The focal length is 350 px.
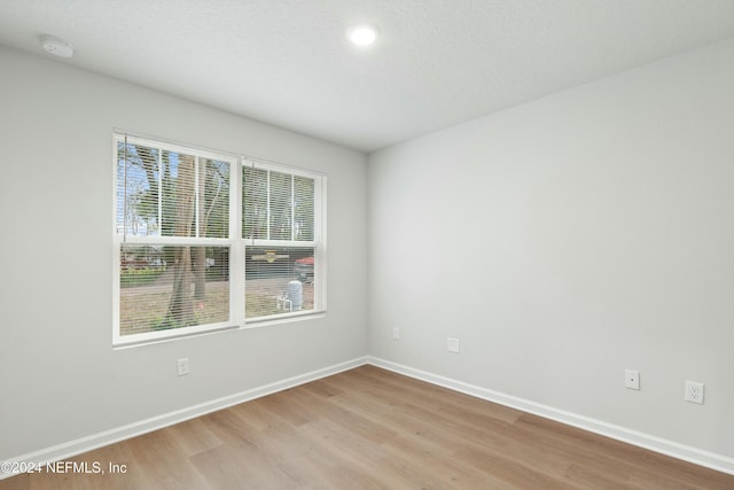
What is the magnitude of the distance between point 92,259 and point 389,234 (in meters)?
2.72

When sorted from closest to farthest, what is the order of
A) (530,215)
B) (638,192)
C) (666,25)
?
(666,25) < (638,192) < (530,215)

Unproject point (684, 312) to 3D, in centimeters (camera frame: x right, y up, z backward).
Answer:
(201, -43, -221)

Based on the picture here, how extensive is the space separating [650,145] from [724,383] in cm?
154

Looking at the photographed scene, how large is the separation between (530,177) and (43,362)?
372 centimetres

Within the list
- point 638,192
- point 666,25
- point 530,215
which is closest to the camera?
point 666,25

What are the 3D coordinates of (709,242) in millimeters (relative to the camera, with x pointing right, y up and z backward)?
(2098, 14, -2127)

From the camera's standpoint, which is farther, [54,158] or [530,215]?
[530,215]

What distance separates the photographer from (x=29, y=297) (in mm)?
2148

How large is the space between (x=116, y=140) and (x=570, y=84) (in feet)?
11.1

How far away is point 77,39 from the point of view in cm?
205

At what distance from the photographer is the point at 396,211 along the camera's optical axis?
3.97 m

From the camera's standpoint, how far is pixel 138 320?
2596 mm

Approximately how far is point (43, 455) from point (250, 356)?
141cm

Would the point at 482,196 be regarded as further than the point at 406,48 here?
Yes

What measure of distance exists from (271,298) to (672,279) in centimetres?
316

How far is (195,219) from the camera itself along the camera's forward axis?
288 cm

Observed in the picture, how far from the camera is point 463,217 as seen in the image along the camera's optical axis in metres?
3.35

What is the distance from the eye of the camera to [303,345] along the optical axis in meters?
3.58

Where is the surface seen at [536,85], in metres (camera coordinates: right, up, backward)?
(1.29, 1.21, -2.64)

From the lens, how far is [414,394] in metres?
3.26

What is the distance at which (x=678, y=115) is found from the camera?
2240 mm

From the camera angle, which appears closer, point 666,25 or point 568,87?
point 666,25
